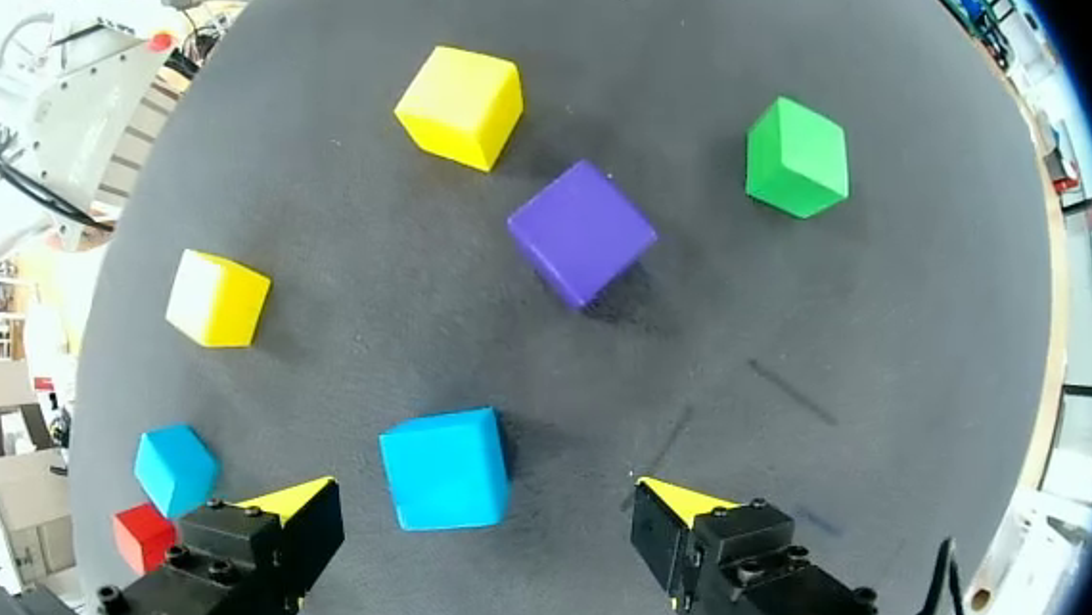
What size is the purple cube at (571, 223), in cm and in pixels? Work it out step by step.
Physical span: about 3.0 cm
Endpoints: (541, 191), (620, 275)
Span in pixels = sqrt((620 - 541)^2 + (275 - 191)^2) = 115 px
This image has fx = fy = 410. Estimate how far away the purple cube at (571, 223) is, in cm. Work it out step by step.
Depth = focal length * physical span / span in pixels = 410 * 3.0 / 115 = 10.7 cm
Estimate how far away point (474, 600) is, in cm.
13.5
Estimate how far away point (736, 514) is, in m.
0.069
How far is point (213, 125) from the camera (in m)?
0.156
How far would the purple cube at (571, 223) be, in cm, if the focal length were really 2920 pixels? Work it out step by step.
Depth = focal length * physical span / span in pixels = 2920 * 3.0 / 115 = 76.2 cm
